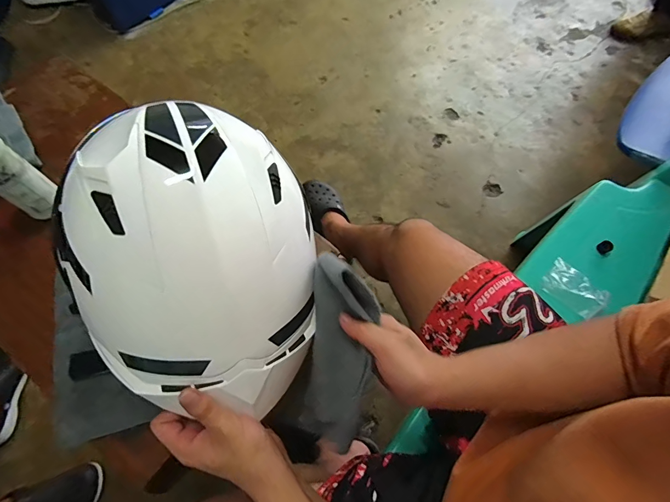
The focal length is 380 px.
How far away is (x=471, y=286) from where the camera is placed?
54.3cm

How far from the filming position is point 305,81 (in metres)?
1.387

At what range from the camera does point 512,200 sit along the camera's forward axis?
119.6 centimetres

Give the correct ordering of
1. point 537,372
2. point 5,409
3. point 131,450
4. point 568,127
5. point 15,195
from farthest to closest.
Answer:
point 568,127 > point 5,409 > point 15,195 > point 131,450 > point 537,372

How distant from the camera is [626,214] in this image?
2.342 ft

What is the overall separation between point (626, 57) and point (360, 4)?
105.7cm

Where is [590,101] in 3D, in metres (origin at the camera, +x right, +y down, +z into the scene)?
(0.921, -0.538, 1.358)

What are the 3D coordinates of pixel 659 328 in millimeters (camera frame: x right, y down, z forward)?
(272, 65, 316)

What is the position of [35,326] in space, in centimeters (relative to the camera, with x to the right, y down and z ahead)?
(-42.7, 10.7, 53.7)

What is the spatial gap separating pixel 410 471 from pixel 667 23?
1.975 metres

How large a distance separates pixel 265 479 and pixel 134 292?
0.212 meters

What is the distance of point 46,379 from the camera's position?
0.495 meters

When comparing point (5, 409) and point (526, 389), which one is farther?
point (5, 409)

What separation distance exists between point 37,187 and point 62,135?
15.9 cm

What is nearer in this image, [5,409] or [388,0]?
[5,409]

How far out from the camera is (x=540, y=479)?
31.7cm

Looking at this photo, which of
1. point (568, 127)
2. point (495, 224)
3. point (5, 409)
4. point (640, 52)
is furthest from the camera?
point (640, 52)

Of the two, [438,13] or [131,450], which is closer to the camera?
[131,450]

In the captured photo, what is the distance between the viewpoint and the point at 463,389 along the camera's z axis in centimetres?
36.2

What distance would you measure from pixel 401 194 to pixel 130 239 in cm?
98.3

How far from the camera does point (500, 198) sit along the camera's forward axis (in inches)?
47.22

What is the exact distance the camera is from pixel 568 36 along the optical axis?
1493 millimetres

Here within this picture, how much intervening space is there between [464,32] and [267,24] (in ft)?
2.515
